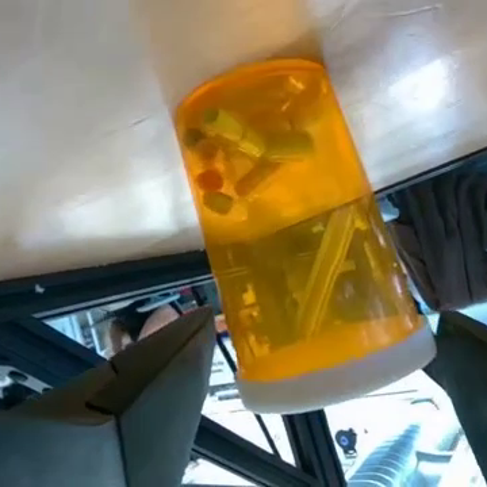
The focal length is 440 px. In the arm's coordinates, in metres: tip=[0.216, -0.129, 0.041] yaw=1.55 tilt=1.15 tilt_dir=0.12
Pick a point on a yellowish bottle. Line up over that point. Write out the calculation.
Yellowish bottle: at (329, 332)
Going straight down, the gripper lands at: (257, 120)
Gap right in the picture ≈ -0.001 m
Gap up in the picture ≈ 0.027 m (as if seen from straight overhead; perspective puts the point's pixel below the landing spot)
Picture right, in the arm's axes = (cos(yaw), sin(yaw)) = (cos(1.55), sin(1.55)) = (0.021, 1.000)
Picture up, in the arm's axes = (-sin(yaw), cos(yaw)) = (-1.000, 0.021)
Move = gap right × picture right + gap up × picture up = -0.001 × (0.021, 1.000) + 0.027 × (-1.000, 0.021) = (-0.027, 0.000) m
Target = tip + move = (0.216, -0.129) + (-0.027, 0.000) = (0.189, -0.129) m
Length of the move = √((-0.027)² + 0.000²) = 0.027 m
Lined up already (within 0.02 m)? 0.027 ≥ 0.02, so no
